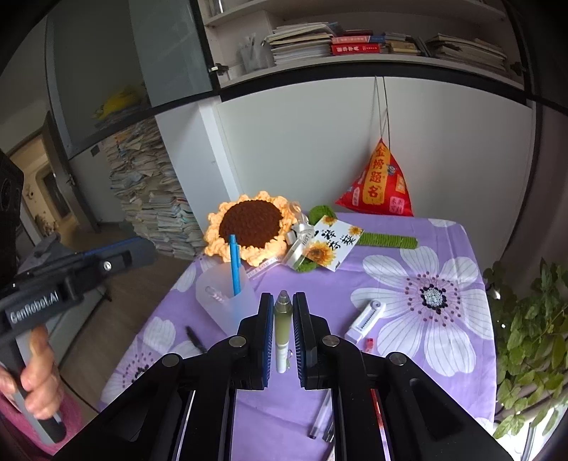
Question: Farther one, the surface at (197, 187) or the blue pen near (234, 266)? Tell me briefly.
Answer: The surface at (197, 187), by depth.

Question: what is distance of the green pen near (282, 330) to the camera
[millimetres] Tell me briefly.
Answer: Around 122 millimetres.

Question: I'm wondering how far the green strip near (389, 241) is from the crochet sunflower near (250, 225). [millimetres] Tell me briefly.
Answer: The distance is about 259 millimetres.

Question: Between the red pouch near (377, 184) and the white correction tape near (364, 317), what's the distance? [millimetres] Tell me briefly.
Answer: Somewhere around 342 millimetres.

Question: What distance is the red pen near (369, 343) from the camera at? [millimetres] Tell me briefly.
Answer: I'd estimate 240 millimetres.

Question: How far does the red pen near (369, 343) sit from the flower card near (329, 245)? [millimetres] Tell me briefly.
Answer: Roughly 184 millimetres.

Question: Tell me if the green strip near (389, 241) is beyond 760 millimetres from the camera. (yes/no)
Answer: no

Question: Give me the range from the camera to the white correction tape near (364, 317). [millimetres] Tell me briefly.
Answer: It's roughly 261 millimetres from the lens.

